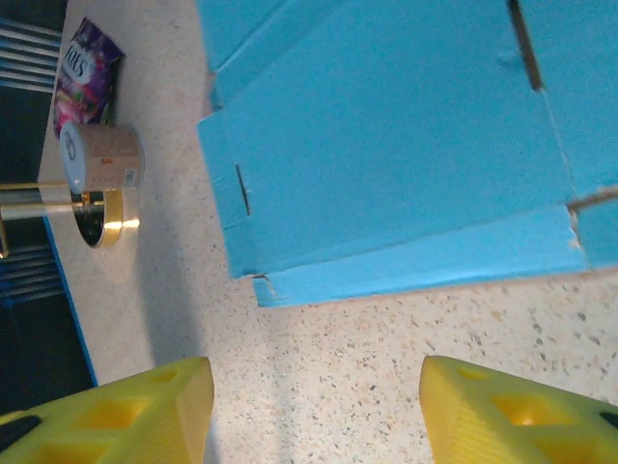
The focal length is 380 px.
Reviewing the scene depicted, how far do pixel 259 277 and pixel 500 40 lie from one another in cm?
20.9

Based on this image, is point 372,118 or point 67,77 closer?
point 372,118

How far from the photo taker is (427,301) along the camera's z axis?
201mm

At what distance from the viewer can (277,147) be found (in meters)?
0.250

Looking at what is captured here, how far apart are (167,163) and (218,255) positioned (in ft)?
0.392

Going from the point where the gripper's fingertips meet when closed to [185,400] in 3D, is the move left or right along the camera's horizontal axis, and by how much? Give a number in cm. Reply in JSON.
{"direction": "left", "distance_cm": 2.7}

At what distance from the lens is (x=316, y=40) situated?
214 millimetres

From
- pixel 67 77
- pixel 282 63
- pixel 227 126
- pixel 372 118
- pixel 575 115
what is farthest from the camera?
pixel 67 77

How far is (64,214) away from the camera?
2.254 feet

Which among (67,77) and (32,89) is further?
(32,89)

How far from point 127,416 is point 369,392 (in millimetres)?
192

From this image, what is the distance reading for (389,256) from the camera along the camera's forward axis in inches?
8.07

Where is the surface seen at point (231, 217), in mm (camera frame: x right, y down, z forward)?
(-62, -14, 297)

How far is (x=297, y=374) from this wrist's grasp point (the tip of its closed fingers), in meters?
0.205

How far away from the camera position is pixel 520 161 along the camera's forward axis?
0.496ft

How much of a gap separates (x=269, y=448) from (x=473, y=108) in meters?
0.308

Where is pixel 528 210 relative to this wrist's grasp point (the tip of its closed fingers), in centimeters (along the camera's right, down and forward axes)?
(8.7, -4.5, 5.9)

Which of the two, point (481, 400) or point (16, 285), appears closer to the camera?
point (481, 400)

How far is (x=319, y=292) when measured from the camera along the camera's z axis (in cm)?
24.7

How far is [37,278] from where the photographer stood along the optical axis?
783 millimetres

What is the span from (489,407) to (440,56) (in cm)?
15.1

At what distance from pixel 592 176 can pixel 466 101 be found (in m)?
0.057

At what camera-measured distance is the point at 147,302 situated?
471 millimetres

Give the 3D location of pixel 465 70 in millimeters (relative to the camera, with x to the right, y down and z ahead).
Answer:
(66, -71, 160)

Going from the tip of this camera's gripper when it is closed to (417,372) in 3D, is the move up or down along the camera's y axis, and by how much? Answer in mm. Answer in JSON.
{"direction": "down", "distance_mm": 42}

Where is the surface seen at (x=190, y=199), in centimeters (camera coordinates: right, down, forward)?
(-11.4, -3.5, 36.1)

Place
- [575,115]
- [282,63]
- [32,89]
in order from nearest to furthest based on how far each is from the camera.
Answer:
[575,115] → [282,63] → [32,89]
